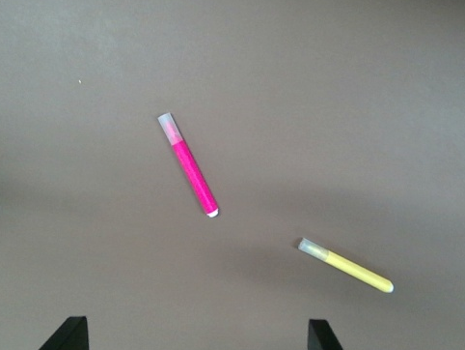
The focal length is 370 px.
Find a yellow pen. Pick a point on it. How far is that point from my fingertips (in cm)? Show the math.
Where the fingertips would meet: pixel (202, 328), depth ≈ 16.4 cm
Yellow pen: pixel (345, 266), depth ≈ 46.4 cm
Ahead = object depth - fingertip depth = 46.4 - 16.4 = 30.0 cm
Right of the fingertips ≈ 15.8 cm
Down from the fingertips ≈ 3.3 cm
Straight-line distance = sqrt(ahead^2 + right^2 + down^2) = sqrt(30.0^2 + 15.8^2 + 3.3^2) = 34.1 cm
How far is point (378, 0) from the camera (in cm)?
40.8
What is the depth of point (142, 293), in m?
0.483
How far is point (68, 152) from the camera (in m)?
0.444
